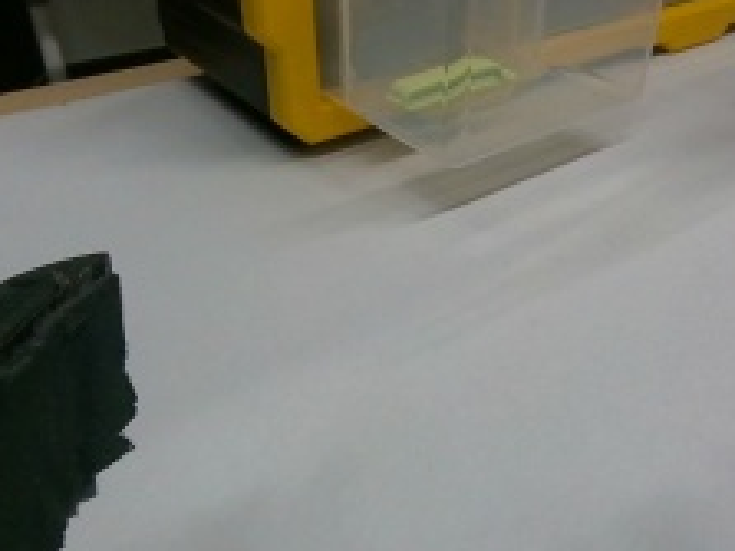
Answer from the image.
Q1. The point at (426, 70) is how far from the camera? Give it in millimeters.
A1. Around 252 mm.

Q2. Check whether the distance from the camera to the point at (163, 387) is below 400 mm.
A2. Yes.

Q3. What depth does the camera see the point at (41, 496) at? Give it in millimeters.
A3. Roughly 75 mm from the viewpoint.

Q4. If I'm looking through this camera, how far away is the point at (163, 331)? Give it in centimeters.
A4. About 22.7 cm from the camera.

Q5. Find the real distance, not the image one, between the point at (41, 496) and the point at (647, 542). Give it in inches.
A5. Approximately 5.3 in.

